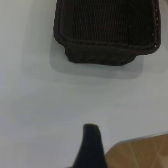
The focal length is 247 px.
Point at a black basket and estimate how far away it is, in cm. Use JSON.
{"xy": [109, 25], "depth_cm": 58.9}
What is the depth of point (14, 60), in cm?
54.8
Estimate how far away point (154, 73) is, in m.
0.54
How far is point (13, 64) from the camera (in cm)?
54.4
